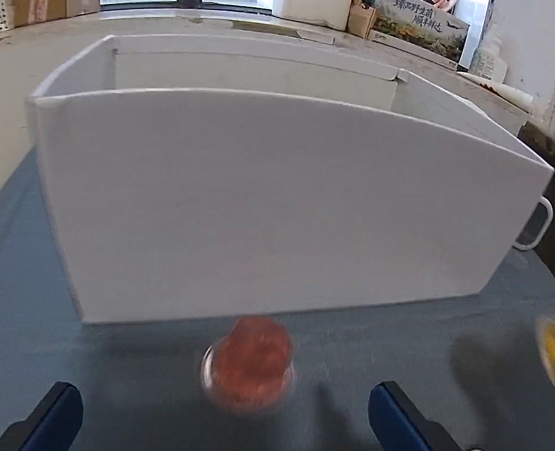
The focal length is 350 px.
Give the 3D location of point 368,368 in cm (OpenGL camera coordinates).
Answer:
(5.1, -7.4, -17.2)

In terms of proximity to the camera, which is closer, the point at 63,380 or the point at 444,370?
the point at 63,380

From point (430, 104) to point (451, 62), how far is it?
69.1 centimetres

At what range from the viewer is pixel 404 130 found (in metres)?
0.133

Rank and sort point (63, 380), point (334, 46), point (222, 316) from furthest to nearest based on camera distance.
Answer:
point (334, 46) > point (222, 316) > point (63, 380)

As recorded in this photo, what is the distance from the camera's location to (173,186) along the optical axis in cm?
12.4

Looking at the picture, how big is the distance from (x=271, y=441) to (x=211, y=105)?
0.136 metres

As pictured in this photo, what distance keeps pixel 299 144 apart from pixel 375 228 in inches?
2.46

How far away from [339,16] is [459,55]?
0.349 m

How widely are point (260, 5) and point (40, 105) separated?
39.03 inches

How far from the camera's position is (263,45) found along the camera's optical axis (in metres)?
0.284

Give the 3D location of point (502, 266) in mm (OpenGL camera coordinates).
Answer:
(225, -29, -292)

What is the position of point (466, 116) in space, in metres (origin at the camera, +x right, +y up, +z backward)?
(0.161, 0.097, -0.254)

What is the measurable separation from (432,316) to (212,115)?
190 millimetres

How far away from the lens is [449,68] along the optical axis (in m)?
0.807

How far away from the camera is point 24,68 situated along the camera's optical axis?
1.101 ft

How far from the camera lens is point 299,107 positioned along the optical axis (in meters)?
0.117

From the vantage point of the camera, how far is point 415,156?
0.143 m

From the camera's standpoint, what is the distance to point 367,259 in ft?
0.585

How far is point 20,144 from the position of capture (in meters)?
0.392

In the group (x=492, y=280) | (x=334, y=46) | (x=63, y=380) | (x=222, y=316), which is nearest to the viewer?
(x=63, y=380)

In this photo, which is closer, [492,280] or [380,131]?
[380,131]

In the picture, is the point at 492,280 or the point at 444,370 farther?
the point at 492,280
